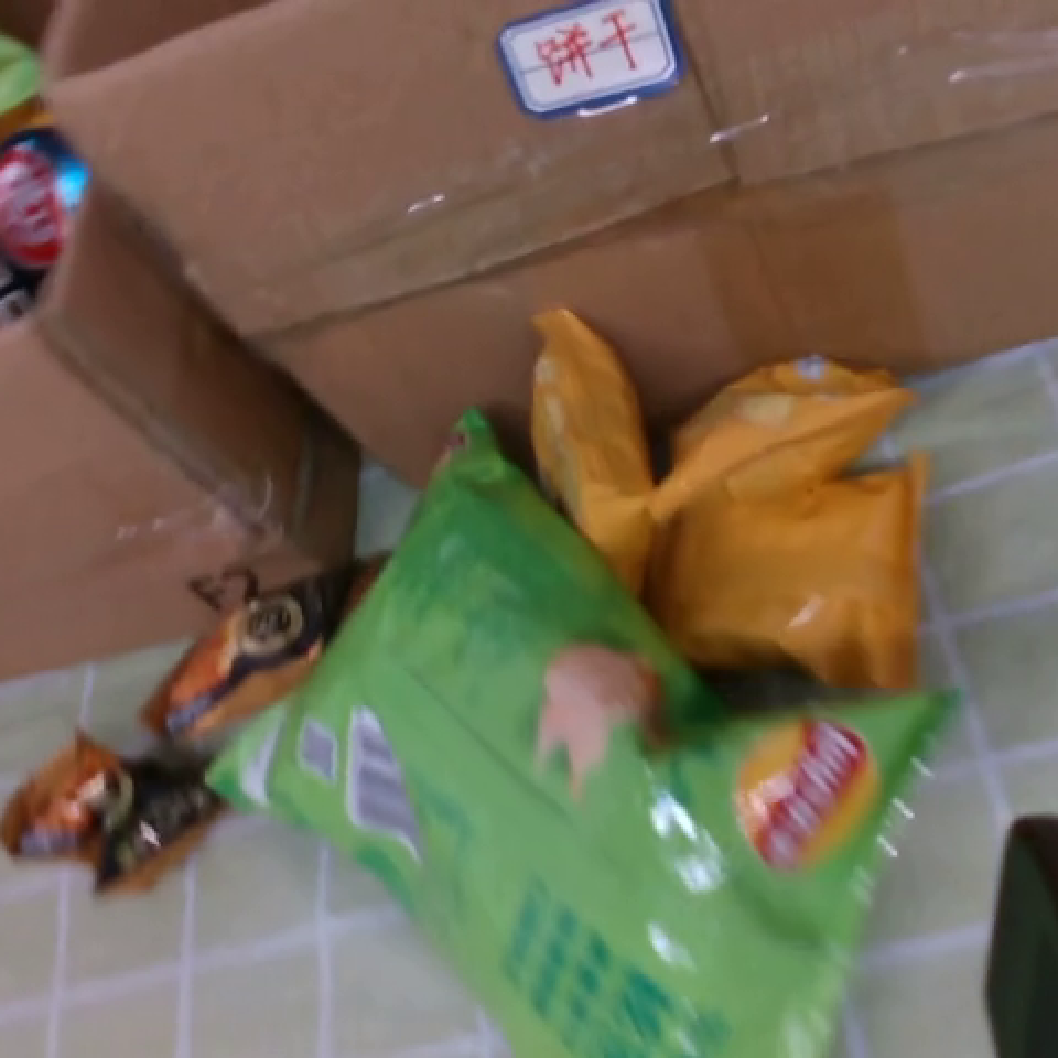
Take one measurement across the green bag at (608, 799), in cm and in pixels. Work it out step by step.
Physical size ≈ 15.7 cm
Edge pixels: (338, 641), (857, 946)
Apparent size = √((857 - 338)² + (946 - 641)²) = 602 px
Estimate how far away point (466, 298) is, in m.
0.370
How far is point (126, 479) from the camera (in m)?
0.379
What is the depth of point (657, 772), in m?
0.285
